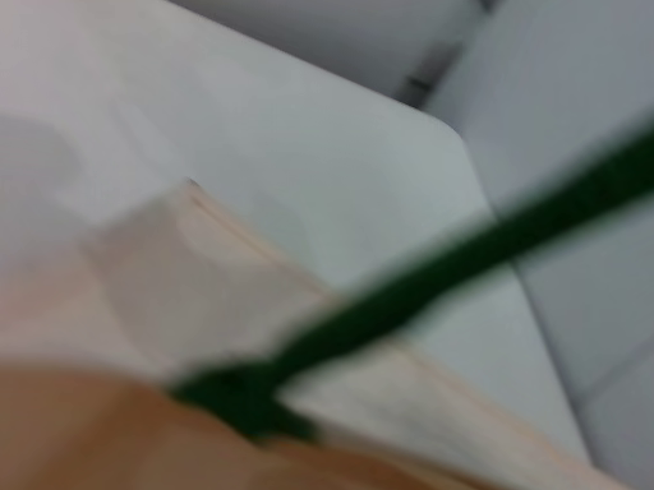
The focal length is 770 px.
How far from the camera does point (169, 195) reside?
1.473 feet

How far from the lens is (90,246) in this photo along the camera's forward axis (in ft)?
1.285

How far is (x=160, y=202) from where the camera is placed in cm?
44.2

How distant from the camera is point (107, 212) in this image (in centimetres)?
41.7

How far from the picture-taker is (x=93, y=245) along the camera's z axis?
0.394 m

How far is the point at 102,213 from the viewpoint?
415mm

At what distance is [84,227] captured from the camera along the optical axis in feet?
1.315
